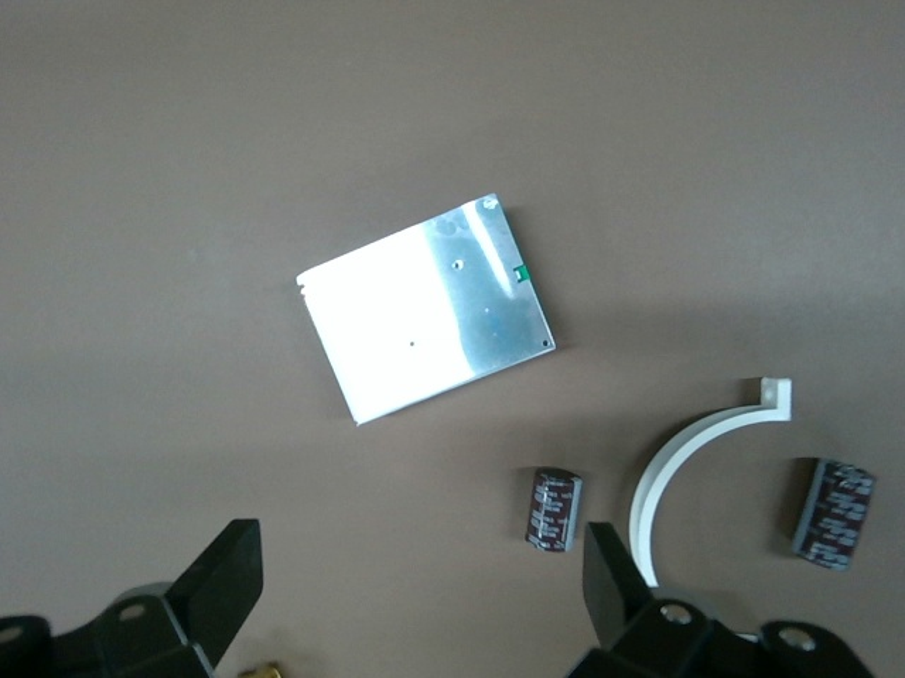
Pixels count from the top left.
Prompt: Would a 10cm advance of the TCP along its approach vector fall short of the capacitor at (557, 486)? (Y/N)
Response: Y

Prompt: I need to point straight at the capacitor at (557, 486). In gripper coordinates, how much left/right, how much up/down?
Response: 7.2cm right, 4.0cm down

